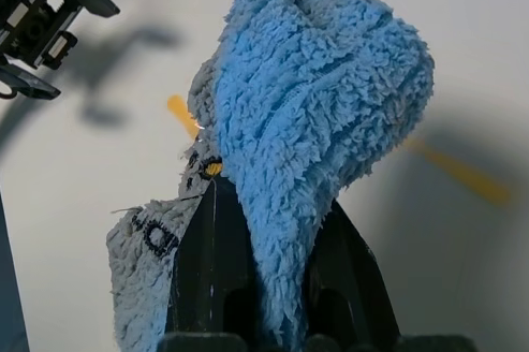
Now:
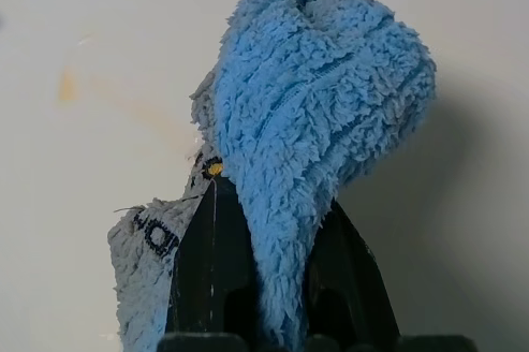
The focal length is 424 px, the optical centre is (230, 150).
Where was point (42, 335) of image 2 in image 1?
hidden
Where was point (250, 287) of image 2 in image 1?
on the gripper
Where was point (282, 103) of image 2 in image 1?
moved
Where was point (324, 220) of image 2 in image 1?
on the gripper
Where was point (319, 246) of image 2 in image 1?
on the gripper
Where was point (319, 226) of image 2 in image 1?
on the gripper
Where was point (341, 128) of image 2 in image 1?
moved
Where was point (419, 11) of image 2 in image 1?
out of view
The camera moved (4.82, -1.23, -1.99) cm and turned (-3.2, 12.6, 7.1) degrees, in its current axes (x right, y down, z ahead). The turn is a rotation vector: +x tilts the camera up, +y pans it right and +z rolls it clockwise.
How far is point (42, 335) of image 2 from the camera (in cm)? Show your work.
In image 1: hidden, so can't triangulate
Depth by eye ≈ 22.5 cm
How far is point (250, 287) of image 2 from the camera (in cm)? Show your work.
In image 1: it moves with the camera, so can't triangulate
Depth by eye ≈ 7.9 cm
